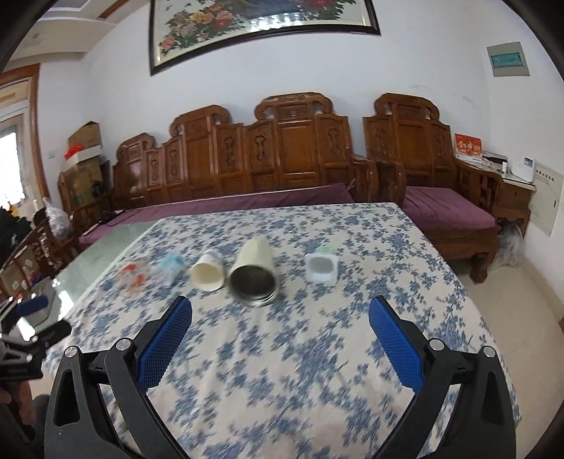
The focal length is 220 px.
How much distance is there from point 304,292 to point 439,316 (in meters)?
0.265

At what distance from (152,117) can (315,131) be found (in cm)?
135.8

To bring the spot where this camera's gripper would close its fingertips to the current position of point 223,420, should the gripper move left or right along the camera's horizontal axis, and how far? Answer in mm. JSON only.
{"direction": "left", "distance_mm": 75}

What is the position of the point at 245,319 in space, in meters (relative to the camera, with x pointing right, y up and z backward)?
(-0.062, -0.143, -0.360)

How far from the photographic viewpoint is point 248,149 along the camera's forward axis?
1.383 meters

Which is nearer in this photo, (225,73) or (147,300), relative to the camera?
(147,300)

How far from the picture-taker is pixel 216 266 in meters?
0.420

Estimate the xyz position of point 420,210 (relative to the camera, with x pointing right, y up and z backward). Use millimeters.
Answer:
(639, 127, -841)

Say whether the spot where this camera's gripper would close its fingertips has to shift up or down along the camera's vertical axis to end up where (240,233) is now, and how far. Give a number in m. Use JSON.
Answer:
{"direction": "up", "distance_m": 0.051}

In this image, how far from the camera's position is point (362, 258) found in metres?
0.475

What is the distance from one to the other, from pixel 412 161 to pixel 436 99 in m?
0.584

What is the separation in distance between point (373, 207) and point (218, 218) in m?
0.572

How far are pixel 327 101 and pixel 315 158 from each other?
40.4cm

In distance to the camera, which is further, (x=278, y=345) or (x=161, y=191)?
(x=161, y=191)

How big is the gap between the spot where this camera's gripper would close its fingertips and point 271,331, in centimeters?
23.5

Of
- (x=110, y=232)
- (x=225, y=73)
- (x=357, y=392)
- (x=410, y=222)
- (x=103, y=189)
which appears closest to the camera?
(x=357, y=392)

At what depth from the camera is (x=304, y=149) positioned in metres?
1.329

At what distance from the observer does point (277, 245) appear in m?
0.574

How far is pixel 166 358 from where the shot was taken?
0.253ft

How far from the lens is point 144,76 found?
3.958 ft

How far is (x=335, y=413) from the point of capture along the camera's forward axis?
0.647 ft

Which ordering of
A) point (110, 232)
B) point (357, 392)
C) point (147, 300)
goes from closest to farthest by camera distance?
point (357, 392) < point (147, 300) < point (110, 232)

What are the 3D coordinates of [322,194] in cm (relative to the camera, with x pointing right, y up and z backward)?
(23.8, 25.1, -122.0)

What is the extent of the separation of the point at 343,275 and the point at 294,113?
122.5cm

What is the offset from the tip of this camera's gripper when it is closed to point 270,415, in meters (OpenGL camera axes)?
(-0.015, -0.185, -0.077)

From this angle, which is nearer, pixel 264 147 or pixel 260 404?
pixel 260 404

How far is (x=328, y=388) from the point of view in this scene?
23.2 centimetres
